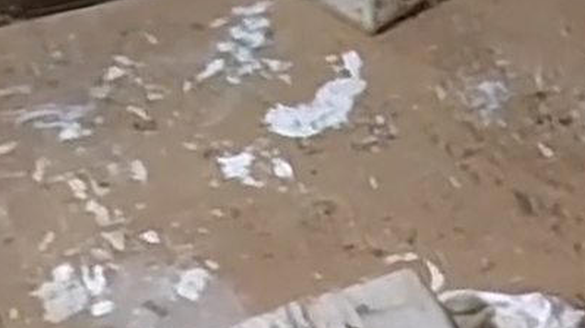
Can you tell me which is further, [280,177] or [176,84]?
[176,84]

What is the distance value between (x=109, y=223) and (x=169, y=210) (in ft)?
0.18

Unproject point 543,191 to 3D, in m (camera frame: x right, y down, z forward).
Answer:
(0.233, 0.025, 0.937)

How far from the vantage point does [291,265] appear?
34.24 inches

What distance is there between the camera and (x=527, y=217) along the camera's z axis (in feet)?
2.99

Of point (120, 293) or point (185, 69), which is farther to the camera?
point (185, 69)

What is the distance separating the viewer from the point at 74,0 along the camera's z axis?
7.217 feet

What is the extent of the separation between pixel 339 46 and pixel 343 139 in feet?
0.53

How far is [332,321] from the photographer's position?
69.8 cm

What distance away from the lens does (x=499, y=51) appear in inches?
43.74

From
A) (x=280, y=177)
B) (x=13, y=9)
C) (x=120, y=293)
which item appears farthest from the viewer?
(x=13, y=9)

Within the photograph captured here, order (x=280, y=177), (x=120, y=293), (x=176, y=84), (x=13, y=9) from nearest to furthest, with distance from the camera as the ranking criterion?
1. (x=120, y=293)
2. (x=280, y=177)
3. (x=176, y=84)
4. (x=13, y=9)

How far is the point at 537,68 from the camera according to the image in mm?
1084

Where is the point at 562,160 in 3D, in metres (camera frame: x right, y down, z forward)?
(0.260, -0.004, 0.969)

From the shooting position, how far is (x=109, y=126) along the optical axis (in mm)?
1026

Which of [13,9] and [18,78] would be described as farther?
[13,9]

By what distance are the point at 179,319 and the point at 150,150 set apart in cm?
21.3

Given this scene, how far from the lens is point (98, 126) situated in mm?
1025

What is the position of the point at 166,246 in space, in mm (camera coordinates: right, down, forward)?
(-110, 73, 900)

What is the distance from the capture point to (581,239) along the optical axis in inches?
34.82

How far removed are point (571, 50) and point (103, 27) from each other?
1.710ft

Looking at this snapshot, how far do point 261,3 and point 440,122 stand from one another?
289 millimetres
